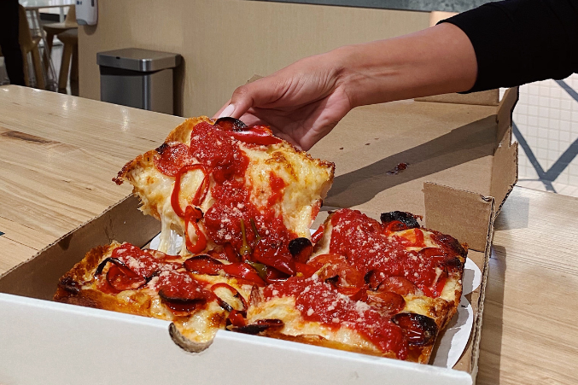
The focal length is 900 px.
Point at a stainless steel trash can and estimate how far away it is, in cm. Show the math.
Location: (138, 78)
Endpoints: (100, 70), (172, 85)
Size in the image = sqrt((172 - 100)**2 + (85 - 70)**2) = 74 px
Real size ~ 36.0 cm
Distance from the camera = focal length * real size / size in the image = 900 * 36.0 / 74 = 437.8 cm
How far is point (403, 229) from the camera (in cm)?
180.8
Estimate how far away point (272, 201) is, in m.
1.775
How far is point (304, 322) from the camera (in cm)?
149.8
